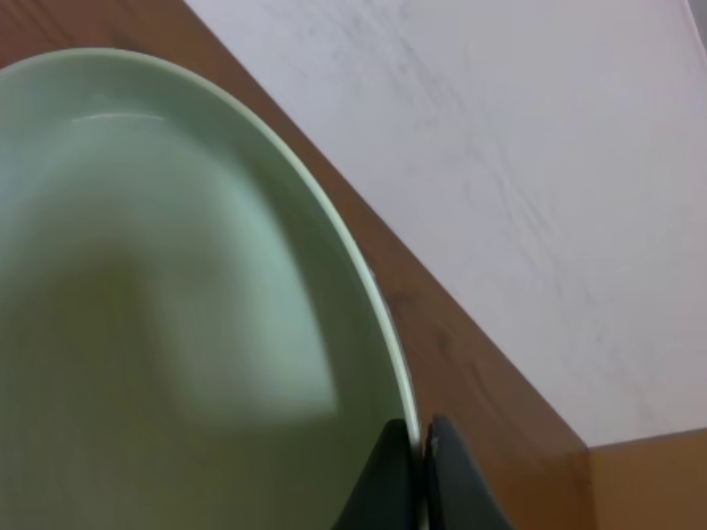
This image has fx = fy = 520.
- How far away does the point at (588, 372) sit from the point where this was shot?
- 0.728 m, roughly.
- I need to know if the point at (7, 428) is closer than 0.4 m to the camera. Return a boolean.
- True
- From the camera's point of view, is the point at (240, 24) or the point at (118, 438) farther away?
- The more distant is the point at (240, 24).
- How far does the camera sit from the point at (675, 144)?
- The camera is 0.471 m from the point at (675, 144).
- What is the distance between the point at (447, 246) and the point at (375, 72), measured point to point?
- About 0.227 m, straight-line.
